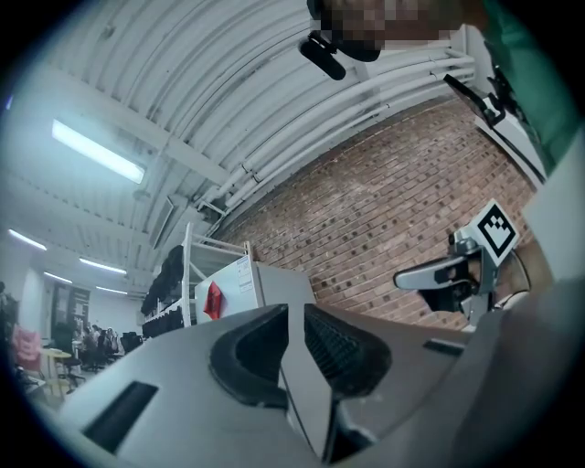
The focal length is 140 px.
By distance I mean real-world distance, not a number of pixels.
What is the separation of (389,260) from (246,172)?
4.573 ft

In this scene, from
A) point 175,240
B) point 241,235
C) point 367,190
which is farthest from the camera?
point 175,240

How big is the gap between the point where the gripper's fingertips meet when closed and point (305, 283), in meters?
0.807

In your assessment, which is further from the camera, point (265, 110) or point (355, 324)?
point (265, 110)

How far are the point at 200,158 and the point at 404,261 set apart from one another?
2.030 metres

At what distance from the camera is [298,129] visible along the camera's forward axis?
3.338 ft

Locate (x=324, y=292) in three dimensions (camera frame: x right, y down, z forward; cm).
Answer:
(20.6, 41.2, 92.5)

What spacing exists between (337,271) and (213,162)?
1713mm

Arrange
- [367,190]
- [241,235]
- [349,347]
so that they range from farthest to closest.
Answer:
[241,235] → [367,190] → [349,347]

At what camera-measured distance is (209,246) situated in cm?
100.9

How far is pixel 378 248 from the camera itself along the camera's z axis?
82.3 centimetres

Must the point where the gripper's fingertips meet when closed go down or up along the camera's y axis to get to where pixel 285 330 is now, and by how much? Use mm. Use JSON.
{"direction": "down", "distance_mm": 23}

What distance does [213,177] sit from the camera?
1354 millimetres

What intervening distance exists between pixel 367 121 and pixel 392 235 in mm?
1265

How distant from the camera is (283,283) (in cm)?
66.1

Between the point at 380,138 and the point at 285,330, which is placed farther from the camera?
the point at 380,138

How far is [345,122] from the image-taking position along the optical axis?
3.492 feet

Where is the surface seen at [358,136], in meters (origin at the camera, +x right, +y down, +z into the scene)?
(0.646, -1.002, 1.146)

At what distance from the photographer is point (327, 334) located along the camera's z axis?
74 mm

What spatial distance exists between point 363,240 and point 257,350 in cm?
95.9

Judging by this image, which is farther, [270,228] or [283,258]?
[270,228]

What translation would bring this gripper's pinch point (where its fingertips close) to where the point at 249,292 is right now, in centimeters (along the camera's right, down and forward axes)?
(-17.3, 15.9, 36.0)

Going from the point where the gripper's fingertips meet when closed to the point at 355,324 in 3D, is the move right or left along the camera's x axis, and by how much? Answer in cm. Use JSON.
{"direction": "right", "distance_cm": 2.6}

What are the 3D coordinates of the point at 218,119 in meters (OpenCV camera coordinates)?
(-0.758, -1.145, 1.010)

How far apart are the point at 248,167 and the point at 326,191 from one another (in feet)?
2.523

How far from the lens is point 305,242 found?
1.120 meters

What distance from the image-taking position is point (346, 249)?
3.064ft
